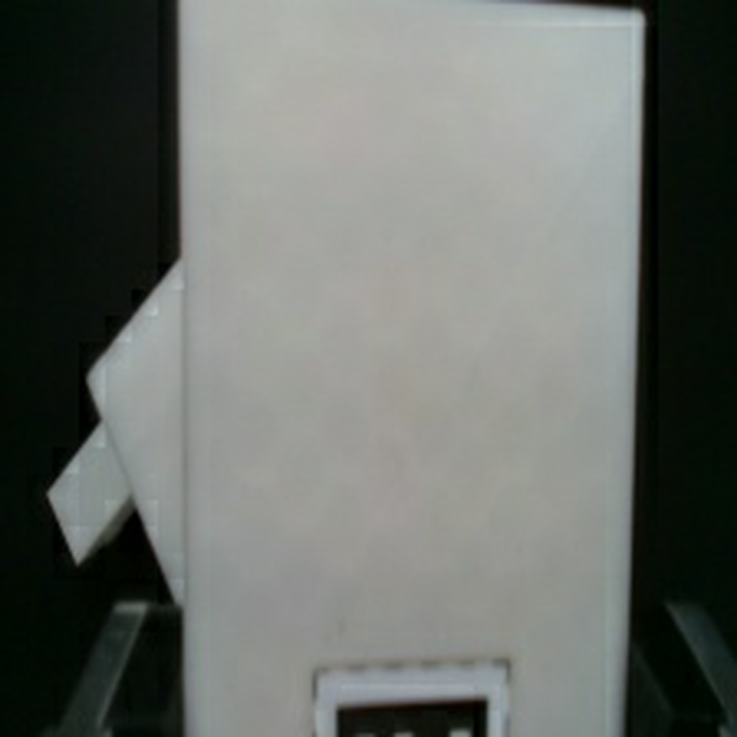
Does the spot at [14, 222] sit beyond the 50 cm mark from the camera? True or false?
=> False
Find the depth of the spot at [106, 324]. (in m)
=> Roughly 0.231 m
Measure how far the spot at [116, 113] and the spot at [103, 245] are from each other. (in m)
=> Roughly 0.033 m
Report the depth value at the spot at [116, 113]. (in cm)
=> Roughly 22.6 cm
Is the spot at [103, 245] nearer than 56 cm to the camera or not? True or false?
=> True
